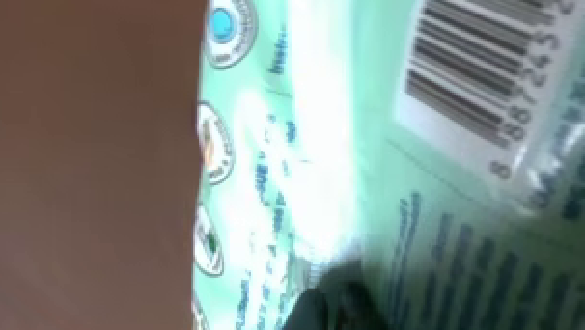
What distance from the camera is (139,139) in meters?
0.144

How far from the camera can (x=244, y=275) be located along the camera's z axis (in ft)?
0.378

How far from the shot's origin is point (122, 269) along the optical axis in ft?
0.527

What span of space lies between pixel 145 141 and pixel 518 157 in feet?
0.305

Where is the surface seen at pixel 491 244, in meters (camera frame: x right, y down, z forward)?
(0.024, 0.010, 0.076)

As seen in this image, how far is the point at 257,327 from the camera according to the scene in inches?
4.55

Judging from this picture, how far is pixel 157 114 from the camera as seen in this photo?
0.138 m

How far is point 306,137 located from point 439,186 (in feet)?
0.087

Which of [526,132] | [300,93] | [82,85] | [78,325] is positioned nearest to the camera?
[526,132]

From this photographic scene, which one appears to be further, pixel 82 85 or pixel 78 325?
pixel 78 325

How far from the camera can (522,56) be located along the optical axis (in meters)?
0.068

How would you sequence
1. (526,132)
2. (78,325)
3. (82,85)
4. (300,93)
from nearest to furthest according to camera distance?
1. (526,132)
2. (300,93)
3. (82,85)
4. (78,325)

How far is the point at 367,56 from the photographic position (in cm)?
8.6

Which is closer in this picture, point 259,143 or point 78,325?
point 259,143

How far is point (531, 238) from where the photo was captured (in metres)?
0.072

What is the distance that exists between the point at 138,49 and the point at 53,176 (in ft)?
0.179

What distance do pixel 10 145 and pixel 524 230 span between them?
15.6cm

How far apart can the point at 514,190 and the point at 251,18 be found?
2.06 inches

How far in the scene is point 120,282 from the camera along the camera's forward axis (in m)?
0.163

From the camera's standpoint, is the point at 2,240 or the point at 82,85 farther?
the point at 2,240

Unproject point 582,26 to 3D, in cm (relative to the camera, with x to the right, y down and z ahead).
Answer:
(3.1, -1.5, 6.4)

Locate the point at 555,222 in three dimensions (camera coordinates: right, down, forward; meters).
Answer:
(0.030, 0.007, 0.070)

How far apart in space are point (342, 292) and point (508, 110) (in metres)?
0.038
